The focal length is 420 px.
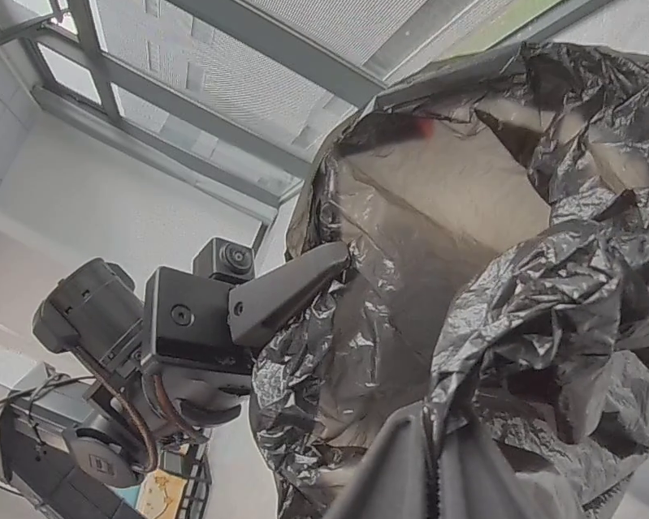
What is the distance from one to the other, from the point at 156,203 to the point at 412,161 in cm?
428.6

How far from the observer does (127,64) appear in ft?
8.83

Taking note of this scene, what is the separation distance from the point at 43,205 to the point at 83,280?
165.49 inches

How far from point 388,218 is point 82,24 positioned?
9.849ft

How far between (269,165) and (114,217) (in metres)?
1.67

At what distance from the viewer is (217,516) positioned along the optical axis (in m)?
2.59

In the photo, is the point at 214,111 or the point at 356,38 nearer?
the point at 356,38

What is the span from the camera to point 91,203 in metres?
3.84

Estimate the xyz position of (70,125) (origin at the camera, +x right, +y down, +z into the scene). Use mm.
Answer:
(-2554, -1200, 3819)

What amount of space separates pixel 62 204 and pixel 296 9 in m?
3.19

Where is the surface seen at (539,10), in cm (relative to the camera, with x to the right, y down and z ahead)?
(68.7, -81.9, 110.0)

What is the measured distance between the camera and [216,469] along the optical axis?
3007mm

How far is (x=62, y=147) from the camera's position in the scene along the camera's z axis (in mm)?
3772

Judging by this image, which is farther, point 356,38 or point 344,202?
point 356,38

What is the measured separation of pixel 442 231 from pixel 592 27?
4.084 ft

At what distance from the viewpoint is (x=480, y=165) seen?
0.473ft

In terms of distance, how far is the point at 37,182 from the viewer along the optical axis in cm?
364.4

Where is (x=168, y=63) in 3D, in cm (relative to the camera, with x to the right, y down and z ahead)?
(-102.9, -117.9, 245.9)

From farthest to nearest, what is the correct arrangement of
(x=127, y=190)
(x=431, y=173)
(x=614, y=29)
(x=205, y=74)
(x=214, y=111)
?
1. (x=127, y=190)
2. (x=214, y=111)
3. (x=205, y=74)
4. (x=614, y=29)
5. (x=431, y=173)

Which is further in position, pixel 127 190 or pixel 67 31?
pixel 127 190

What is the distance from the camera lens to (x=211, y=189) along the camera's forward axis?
13.677 feet

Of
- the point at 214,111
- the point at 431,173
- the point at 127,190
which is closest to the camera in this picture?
the point at 431,173

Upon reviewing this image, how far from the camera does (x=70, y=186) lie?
377.9 centimetres
